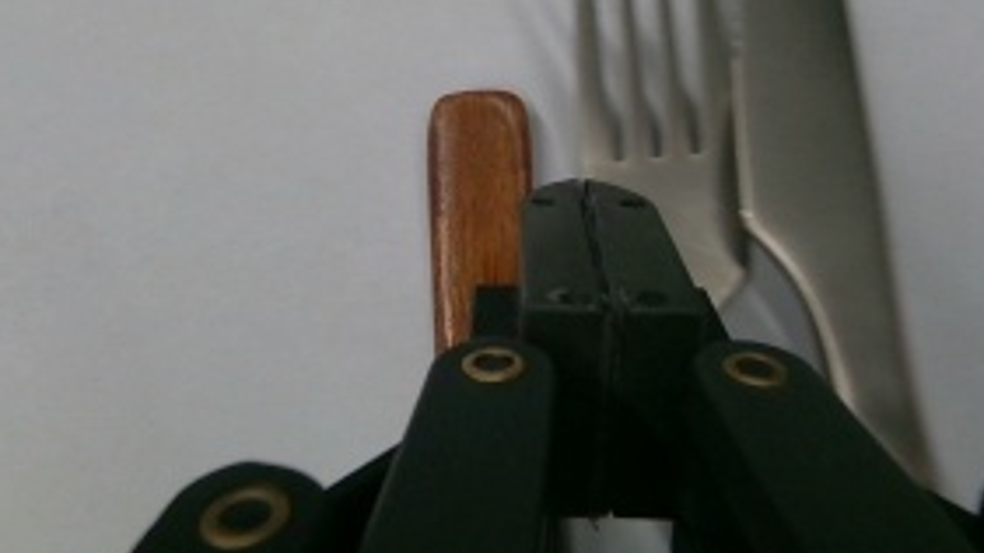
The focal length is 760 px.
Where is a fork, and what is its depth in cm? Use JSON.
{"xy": [656, 148], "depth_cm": 11.7}
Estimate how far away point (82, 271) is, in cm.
12.3
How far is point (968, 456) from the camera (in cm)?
9.8
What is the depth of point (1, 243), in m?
0.127
